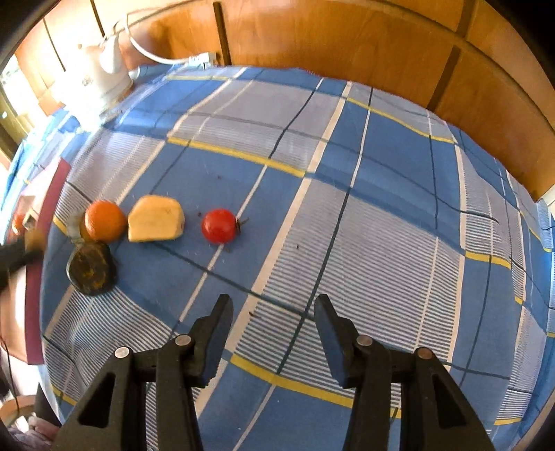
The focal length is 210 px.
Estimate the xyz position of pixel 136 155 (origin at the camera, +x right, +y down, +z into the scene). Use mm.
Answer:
(-165, -105, 203)

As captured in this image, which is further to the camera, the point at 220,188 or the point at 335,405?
the point at 220,188

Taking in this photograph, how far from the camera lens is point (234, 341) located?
0.132 m

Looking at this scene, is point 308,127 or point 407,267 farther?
point 308,127

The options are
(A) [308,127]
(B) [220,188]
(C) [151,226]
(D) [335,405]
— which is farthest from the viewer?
(A) [308,127]

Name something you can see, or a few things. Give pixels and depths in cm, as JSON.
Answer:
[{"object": "dark round fruit", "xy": [91, 267], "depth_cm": 12.7}, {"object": "yellow wedge", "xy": [156, 219], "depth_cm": 14.6}, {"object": "tomato", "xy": [219, 225], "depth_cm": 14.6}]

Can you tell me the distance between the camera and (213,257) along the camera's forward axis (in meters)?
0.156

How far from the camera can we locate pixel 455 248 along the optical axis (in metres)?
0.150

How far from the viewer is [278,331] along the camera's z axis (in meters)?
0.133

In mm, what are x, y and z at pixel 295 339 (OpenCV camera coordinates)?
(15, 64, 131)

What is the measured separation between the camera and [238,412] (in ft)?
0.360

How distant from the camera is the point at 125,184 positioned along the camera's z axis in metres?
0.188

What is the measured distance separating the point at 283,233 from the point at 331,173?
7.3 centimetres

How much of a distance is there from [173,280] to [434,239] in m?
0.226

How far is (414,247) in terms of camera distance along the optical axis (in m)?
0.152

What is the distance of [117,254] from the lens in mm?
157

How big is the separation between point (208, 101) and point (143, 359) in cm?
29.6

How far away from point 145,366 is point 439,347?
0.645 feet
